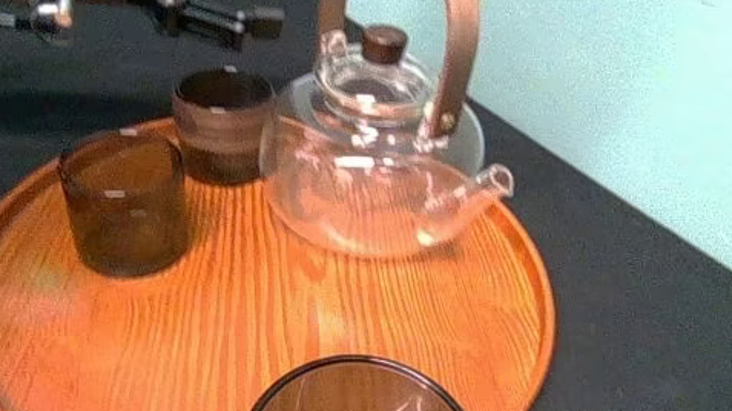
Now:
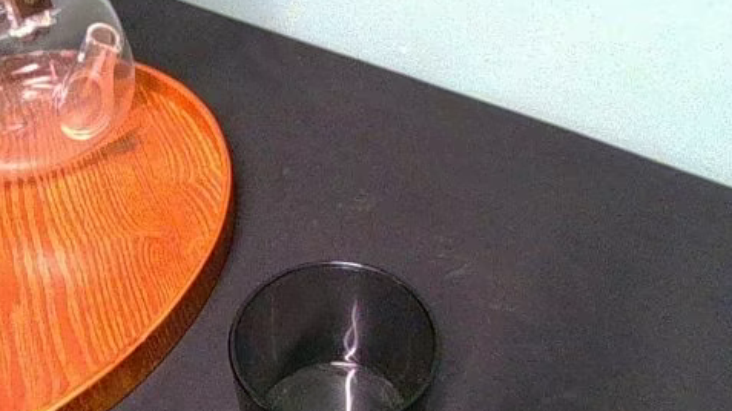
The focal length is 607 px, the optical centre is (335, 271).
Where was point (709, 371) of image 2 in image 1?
out of view
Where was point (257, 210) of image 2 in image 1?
[564, 358]
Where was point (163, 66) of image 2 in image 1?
hidden
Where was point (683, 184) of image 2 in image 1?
out of view
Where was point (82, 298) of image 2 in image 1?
hidden
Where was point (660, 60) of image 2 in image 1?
out of view
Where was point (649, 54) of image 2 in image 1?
out of view
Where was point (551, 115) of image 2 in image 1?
out of view
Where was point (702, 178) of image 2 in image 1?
out of view
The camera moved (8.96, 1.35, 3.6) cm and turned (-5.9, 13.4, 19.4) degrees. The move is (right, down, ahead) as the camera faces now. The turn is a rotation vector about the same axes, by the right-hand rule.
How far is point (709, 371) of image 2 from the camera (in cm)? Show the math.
In image 1: out of view, so can't triangulate
Depth by eye ≈ 24.1 cm
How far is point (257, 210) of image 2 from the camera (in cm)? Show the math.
In image 1: (564, 358)
Lens distortion: small
With the camera's turn undone = (564, 358) rotated by (5.9, -13.4, -19.4) degrees = (419, 240)
Parallax in x = 419 - 257 = 162 px
Pixels from centre = 419 - 335 = 84 px
Depth = (focal length * move right - pixels from centre * move ahead) / parallax = (607 * 8.96 - 84 * 3.6) / 162 = (5438.72 - 302.4) / 162 = 5136.32 / 162 = 31.7 cm
